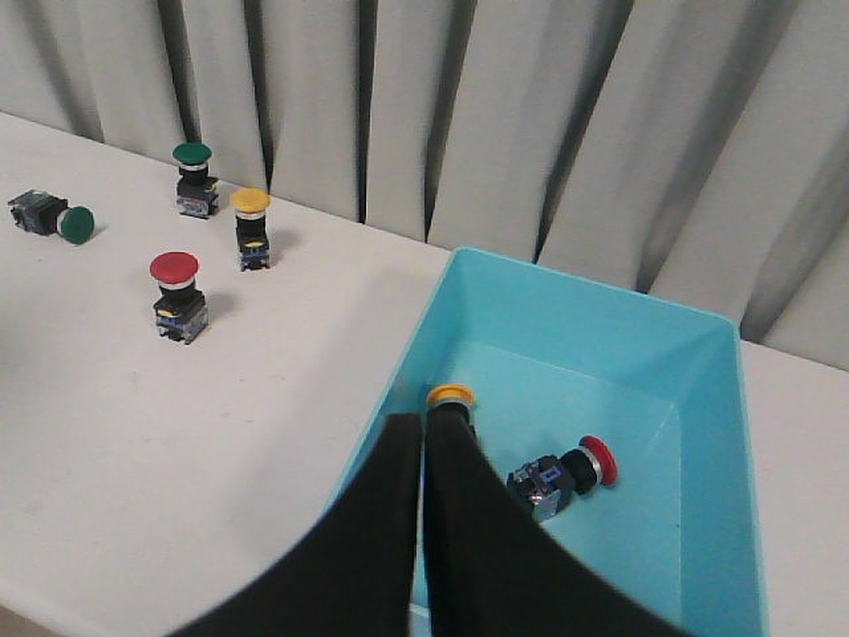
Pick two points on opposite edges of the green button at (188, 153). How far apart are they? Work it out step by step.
Actual size ≈ 3.9 cm
Edges: (173, 153), (211, 153)
Size in the image = 211 - 173 = 38 px
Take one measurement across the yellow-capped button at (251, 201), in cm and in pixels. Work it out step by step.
Actual size ≈ 3.8 cm
Edges: (230, 201), (269, 201)
Size in the image = 269 - 230 = 39 px
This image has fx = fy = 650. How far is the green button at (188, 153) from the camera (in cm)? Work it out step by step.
Depth = focal length × actual size / size in the image = 650 × 3.9 / 38 = 66.7 cm
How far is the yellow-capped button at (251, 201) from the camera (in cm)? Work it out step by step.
Depth = focal length × actual size / size in the image = 650 × 3.8 / 39 = 63.3 cm
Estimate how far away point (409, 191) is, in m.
0.71
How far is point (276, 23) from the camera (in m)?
0.65
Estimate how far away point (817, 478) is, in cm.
55.7
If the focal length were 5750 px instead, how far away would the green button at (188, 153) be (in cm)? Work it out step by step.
Depth = focal length × actual size / size in the image = 5750 × 3.9 / 38 = 590.1 cm
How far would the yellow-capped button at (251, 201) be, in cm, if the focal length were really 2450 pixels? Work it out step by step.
Depth = focal length × actual size / size in the image = 2450 × 3.8 / 39 = 238.7 cm
